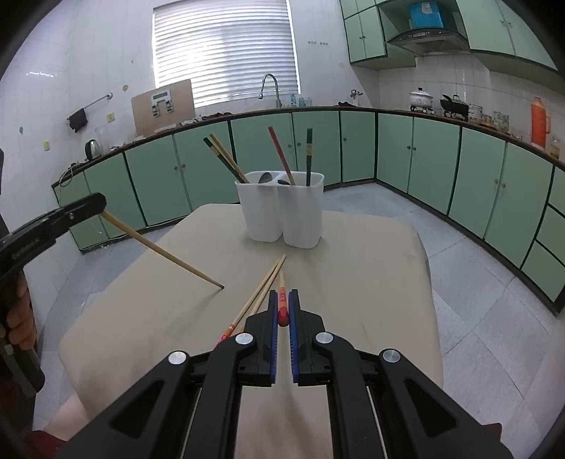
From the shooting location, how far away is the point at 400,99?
5.979ft

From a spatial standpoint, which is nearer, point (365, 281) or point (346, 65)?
point (365, 281)

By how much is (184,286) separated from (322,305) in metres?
0.227

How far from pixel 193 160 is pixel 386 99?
7.668 feet

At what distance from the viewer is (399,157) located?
1.630m

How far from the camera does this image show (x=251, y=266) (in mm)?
366

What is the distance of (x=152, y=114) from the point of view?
134.0 centimetres

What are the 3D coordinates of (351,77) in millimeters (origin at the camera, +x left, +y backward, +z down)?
(-809, -1911, -1915)

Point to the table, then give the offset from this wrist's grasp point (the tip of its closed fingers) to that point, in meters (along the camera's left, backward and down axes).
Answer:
(370, 282), offset (-0.131, -0.174, 0.027)

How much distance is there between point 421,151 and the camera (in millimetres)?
1363

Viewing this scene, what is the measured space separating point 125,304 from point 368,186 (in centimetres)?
216.4

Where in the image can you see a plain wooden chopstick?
[161,251]

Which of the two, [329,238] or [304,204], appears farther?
[329,238]

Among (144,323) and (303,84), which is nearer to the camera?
(144,323)

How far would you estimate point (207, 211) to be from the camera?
23.06 inches

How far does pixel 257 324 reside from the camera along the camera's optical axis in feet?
0.289

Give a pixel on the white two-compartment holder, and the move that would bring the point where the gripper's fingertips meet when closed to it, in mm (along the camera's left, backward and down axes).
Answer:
[280, 212], offset (5, -250, -86)

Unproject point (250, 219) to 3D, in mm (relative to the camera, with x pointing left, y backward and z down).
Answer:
(60, -402, -39)

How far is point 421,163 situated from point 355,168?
0.683 m

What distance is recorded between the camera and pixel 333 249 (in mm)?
385
